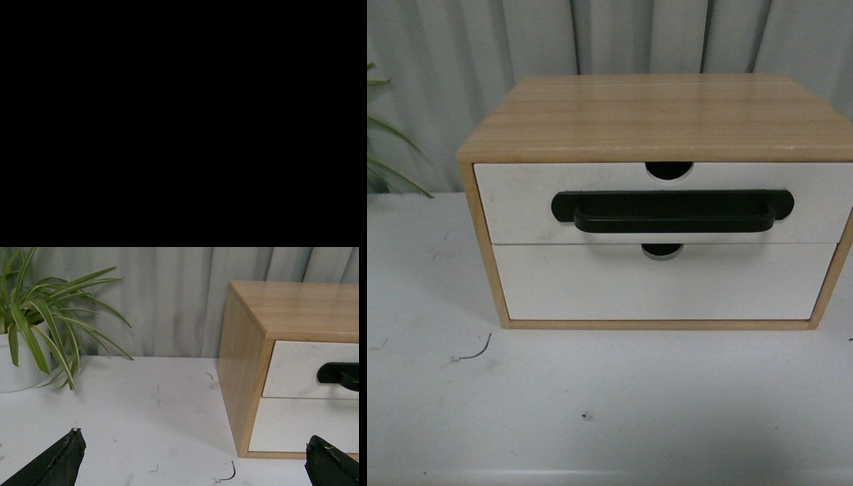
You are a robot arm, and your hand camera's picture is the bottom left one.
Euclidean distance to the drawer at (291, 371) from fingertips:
282 mm
